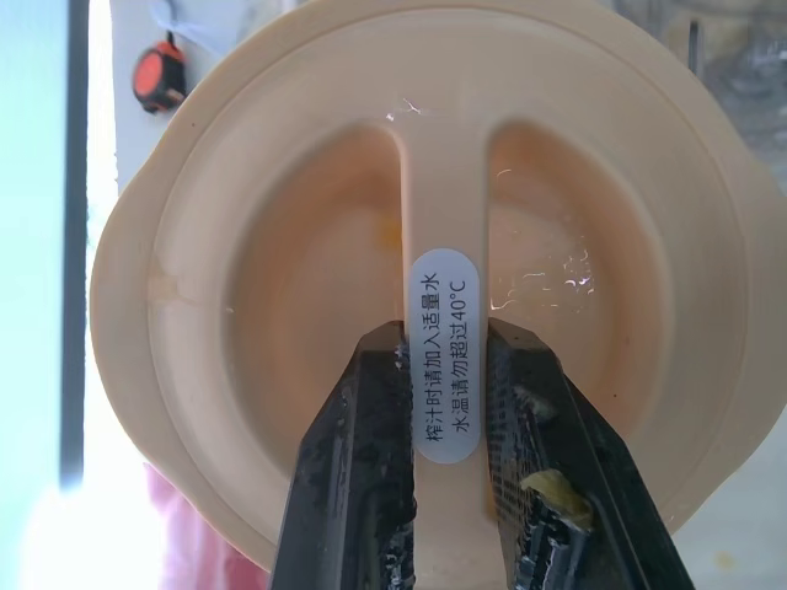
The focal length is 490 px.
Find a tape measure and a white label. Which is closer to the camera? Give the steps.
Tape measure: pixel (167, 76), depth ≈ 47.7 cm
White label: pixel (444, 304), depth ≈ 8.8 cm
Compare the depths: 8.8 < 47.7
Closer to the camera: white label
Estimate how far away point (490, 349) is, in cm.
8.9
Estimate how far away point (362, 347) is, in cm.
8.4
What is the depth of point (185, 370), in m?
0.099
